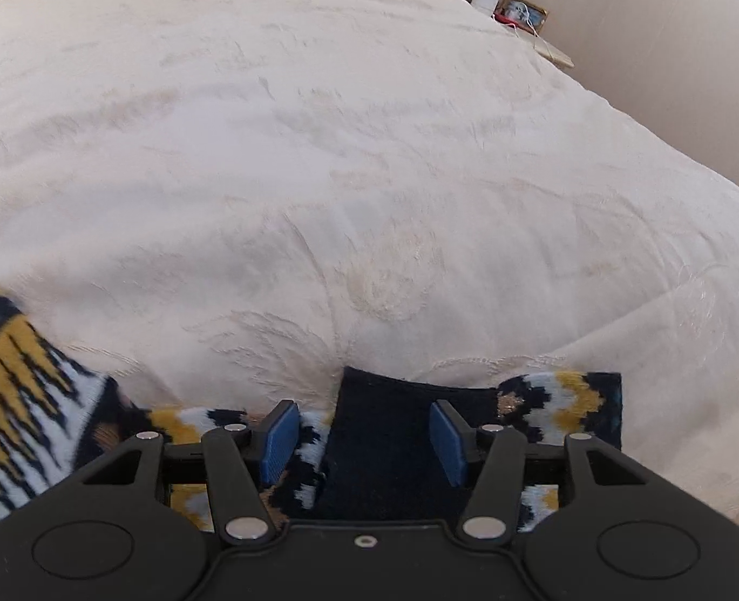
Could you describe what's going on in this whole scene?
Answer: A black gripper with blue pads on its fingers is positioned over a patterned fabric item in navy, mustard yellow and pale blue. The fabric lies on a wide cream cover with a subtle floral pattern. In the top right corner, a plain wall and a small surface holding a few items can be seen.
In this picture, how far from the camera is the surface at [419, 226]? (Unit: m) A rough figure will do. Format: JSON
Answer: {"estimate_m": 0.20}
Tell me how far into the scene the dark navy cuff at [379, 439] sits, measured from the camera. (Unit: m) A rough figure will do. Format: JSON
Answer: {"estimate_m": 0.13}
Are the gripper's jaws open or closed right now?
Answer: They are open.
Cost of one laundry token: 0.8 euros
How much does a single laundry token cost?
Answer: 0.8 euros
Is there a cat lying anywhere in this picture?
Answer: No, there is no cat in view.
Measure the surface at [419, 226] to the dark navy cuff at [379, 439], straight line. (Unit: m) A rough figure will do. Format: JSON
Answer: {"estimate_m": 0.11}
